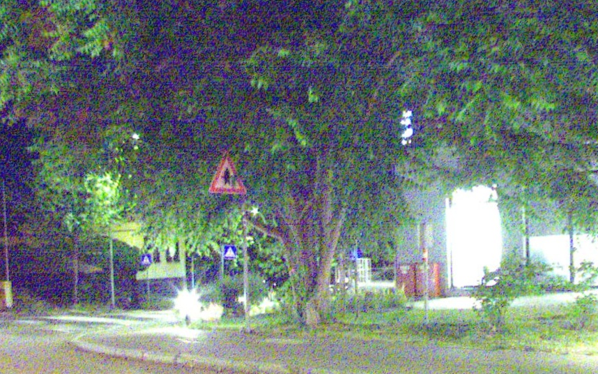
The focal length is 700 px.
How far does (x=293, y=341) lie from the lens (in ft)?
36.7

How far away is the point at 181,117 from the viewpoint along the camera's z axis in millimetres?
10033

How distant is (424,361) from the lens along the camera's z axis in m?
8.91

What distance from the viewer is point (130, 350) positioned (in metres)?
11.0

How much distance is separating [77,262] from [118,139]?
839 inches

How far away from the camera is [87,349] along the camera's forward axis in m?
11.9

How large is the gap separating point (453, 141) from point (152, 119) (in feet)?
19.3

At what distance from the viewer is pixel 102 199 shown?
29.8 m

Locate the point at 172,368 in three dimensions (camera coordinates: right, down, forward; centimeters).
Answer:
(-184, 255, 979)

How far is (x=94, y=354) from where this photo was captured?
11502 mm

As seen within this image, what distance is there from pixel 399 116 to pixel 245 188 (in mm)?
3197

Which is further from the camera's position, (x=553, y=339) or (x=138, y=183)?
(x=138, y=183)

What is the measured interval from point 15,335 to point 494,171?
11666 millimetres

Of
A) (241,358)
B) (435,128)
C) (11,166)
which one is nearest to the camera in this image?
(241,358)

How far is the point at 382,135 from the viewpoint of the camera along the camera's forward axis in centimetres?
1077

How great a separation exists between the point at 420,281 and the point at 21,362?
16.5m

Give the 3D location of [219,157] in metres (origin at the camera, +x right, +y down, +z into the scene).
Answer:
(-1.54, -0.54, 13.43)

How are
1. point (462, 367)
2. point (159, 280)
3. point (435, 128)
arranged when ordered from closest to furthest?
point (462, 367) → point (435, 128) → point (159, 280)

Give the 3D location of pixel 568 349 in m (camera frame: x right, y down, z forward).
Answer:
(3.60, 2.12, 9.35)

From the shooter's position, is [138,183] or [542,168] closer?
[542,168]

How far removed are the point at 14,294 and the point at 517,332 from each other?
31.6 meters

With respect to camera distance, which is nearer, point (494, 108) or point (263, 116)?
point (494, 108)

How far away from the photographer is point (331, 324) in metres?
12.7
